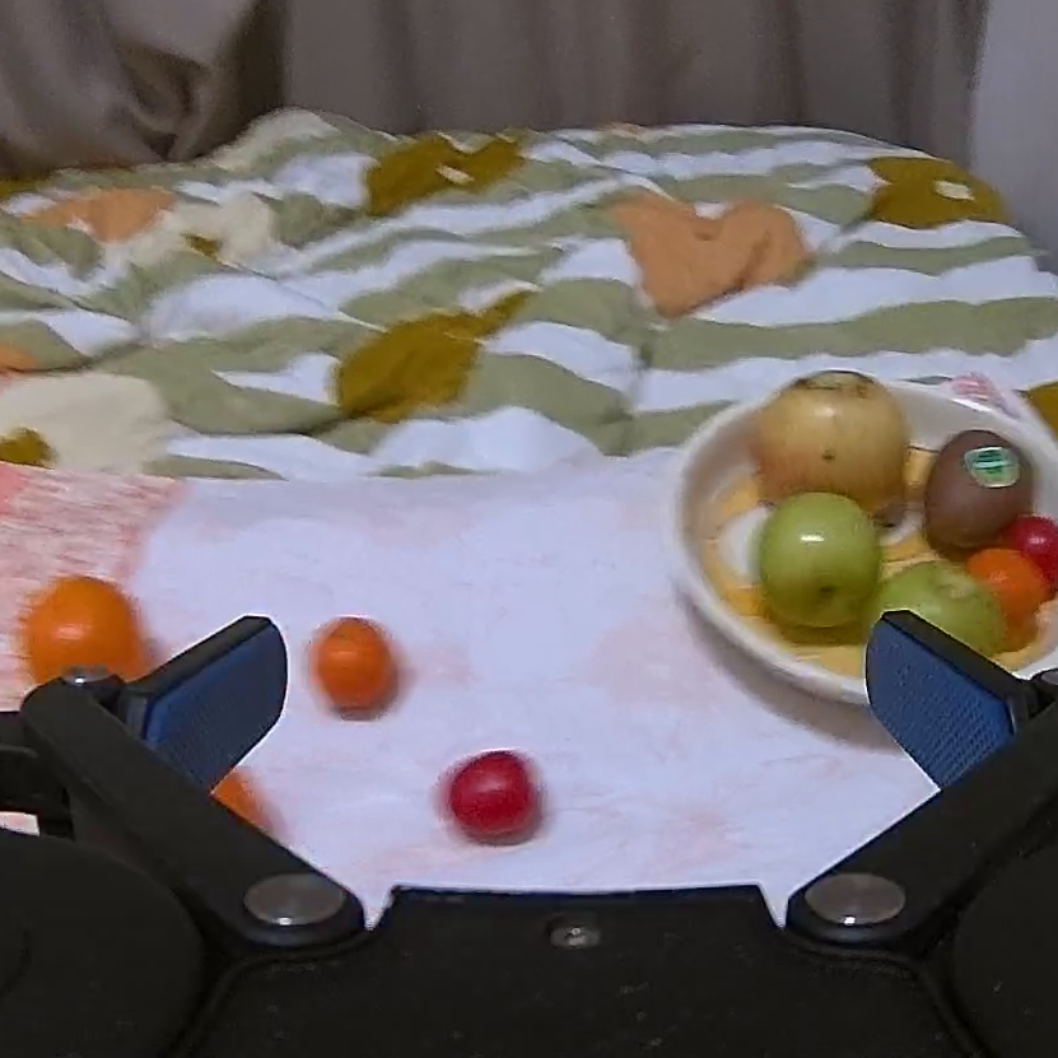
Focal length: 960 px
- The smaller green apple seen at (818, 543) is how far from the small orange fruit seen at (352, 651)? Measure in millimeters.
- 184 mm
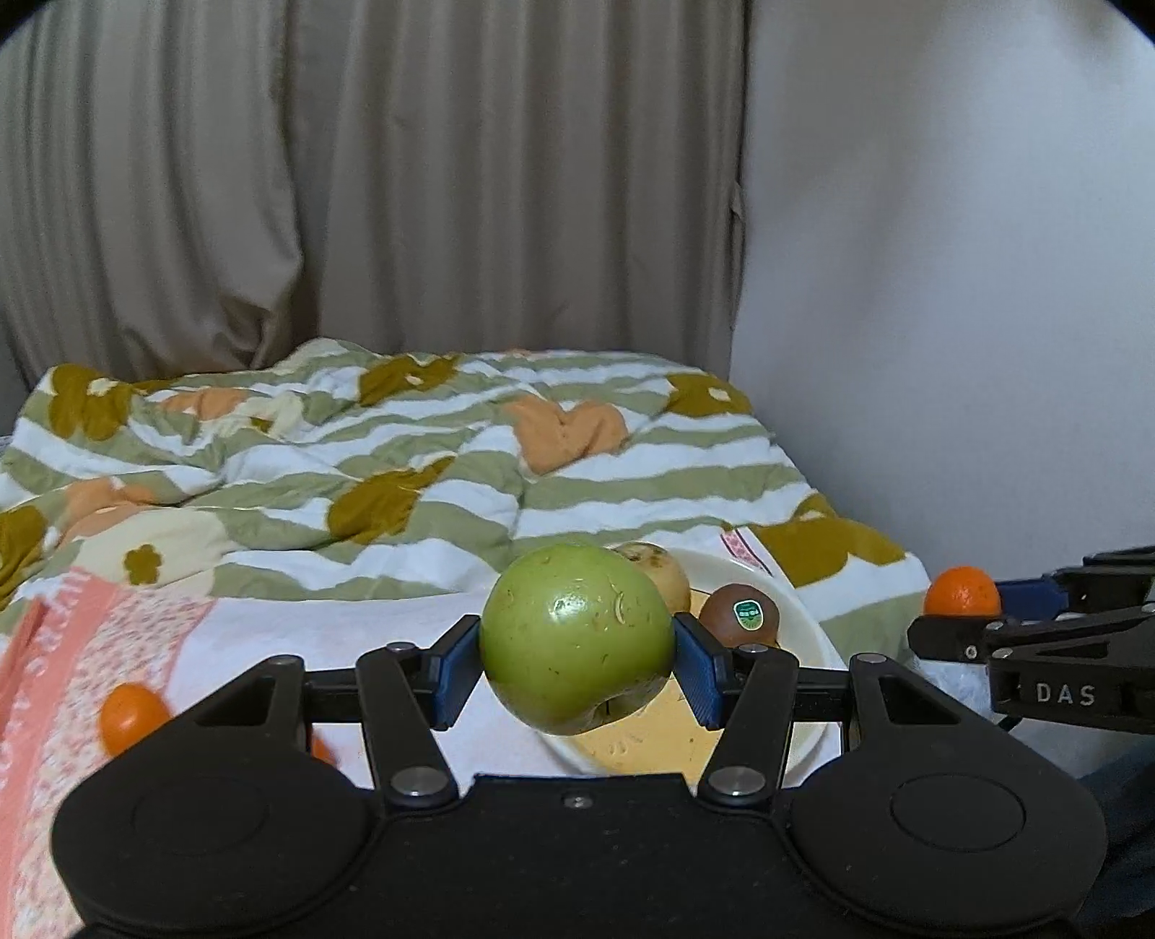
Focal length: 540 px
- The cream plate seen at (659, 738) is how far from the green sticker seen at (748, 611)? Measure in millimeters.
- 96 mm
